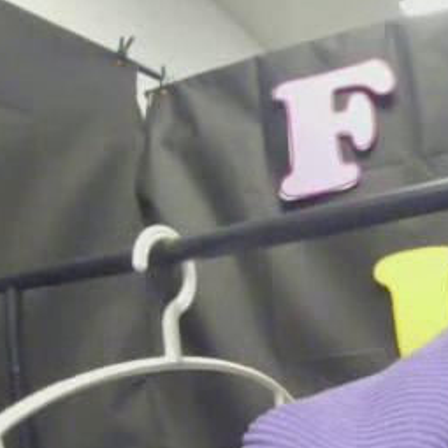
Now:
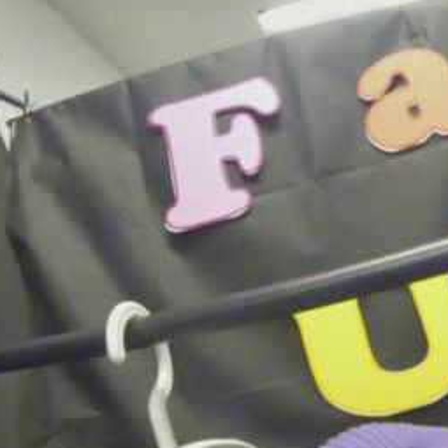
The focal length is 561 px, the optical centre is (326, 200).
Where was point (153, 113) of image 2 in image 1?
[277, 89]
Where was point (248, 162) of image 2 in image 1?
[361, 138]
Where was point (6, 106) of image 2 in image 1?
[144, 78]
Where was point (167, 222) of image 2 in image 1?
[282, 190]
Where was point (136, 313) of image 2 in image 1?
[165, 236]
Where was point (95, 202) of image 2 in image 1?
[218, 168]
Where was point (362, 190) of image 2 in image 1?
out of view
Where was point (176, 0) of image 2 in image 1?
out of view
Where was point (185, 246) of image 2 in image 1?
[296, 215]
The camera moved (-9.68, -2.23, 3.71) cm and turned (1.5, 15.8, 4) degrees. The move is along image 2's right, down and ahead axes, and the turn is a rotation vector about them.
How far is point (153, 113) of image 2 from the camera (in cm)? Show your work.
Match in image 1: (277, 89)
Lens distortion: too large to triangulate
Depth ≈ 117.0 cm
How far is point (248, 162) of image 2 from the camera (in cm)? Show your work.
Match in image 1: (361, 138)
Lens distortion: too large to triangulate
Depth ≈ 109.1 cm
